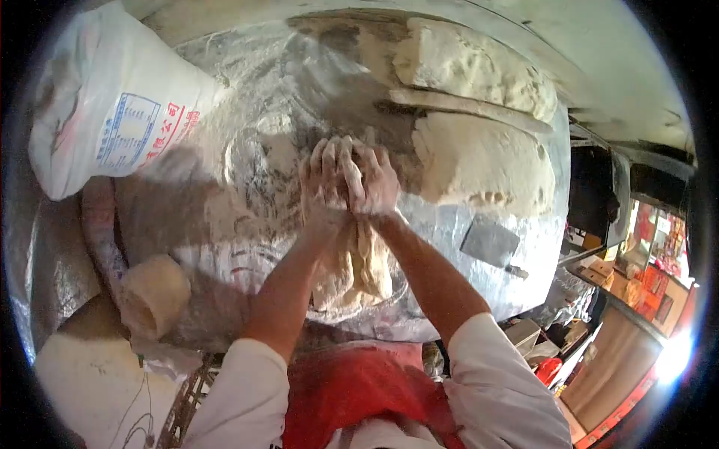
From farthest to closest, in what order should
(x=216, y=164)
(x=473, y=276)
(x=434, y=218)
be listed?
(x=473, y=276) > (x=434, y=218) > (x=216, y=164)

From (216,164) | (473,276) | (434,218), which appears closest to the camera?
(216,164)

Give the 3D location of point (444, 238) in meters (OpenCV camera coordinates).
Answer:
(0.204, 0.024, 0.493)

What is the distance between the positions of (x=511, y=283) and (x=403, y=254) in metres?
0.462

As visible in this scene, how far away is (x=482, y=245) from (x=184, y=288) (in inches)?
28.00

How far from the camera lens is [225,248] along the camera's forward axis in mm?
421

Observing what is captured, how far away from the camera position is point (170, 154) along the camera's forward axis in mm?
352

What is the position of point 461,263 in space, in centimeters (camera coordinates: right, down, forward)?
(26.3, 8.6, 51.5)

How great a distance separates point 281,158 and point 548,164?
0.594m

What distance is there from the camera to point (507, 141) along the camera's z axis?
336mm

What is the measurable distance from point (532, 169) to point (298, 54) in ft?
1.696

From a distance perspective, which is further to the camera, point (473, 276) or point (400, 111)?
point (473, 276)

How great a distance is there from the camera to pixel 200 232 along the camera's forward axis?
0.401m

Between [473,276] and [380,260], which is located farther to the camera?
[473,276]

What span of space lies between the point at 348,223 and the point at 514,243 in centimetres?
46.1

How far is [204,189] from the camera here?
38.4 cm

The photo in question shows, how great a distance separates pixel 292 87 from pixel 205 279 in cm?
44.2

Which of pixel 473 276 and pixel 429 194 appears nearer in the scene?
pixel 429 194

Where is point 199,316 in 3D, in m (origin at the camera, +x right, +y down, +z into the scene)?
(-0.388, 0.223, 0.451)

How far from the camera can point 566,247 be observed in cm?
142.7

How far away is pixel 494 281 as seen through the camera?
539mm

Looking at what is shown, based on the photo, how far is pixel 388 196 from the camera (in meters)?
0.395

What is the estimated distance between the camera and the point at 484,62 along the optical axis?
0.934 ft
